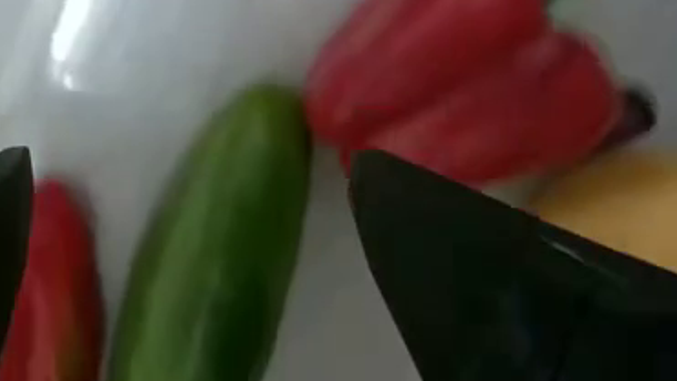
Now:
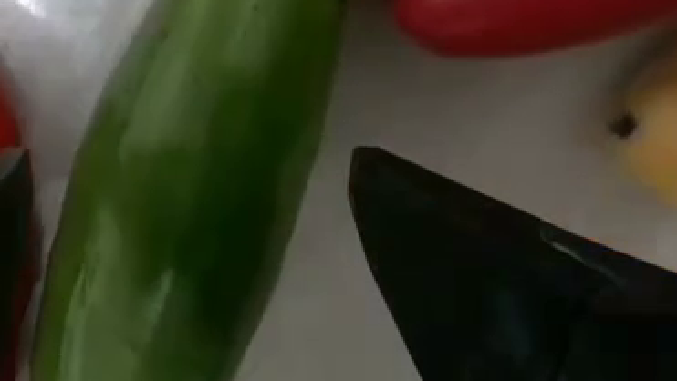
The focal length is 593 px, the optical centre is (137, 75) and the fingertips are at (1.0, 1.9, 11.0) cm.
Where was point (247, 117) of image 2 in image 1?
[250, 227]
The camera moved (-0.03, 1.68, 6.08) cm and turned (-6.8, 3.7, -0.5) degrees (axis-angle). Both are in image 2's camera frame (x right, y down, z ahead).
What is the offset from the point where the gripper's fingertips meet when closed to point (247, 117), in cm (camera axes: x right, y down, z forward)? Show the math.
Same point in image 1: (250, 227)
Lens distortion: small
Corrected for the turn = (250, 227) rotated by (6.8, -3.7, 0.5) degrees = (208, 154)
Parallax in x = 208 - 247 = -39 px
Pixels from centre = 208 - 137 = 71 px
Depth = (focal length * move right - pixels from centre * move ahead) / parallax = (593 * (-0.03) - 71 * 6.08) / (-39) = (-17.79 - 431.68) / (-39) = -449.47 / (-39) = 11.5 cm
Right of the camera = (x - centre x) * depth / focal length = (247 - 137) * 11.5 / 593 = 2.1 cm
Down from the camera = (y - centre y) * depth / focal length = (117 - 75) * 11.5 / 593 = 0.8 cm
Offset = (right, down, depth) - fingertips = (2.1, 0.8, 11.5) - (1.0, 1.9, 11.0) = (1.1, -1.1, 0.5) cm
If I closed now, would that point be between the fingertips? maybe
